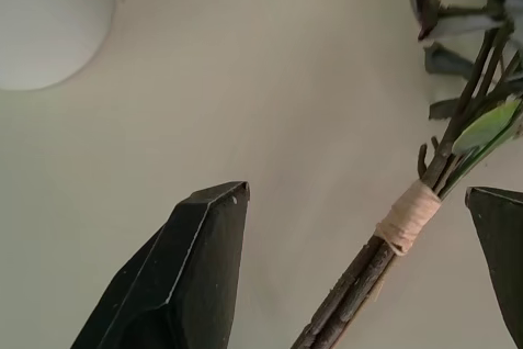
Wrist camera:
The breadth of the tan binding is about 12 mm.
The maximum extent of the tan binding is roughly 23 mm.
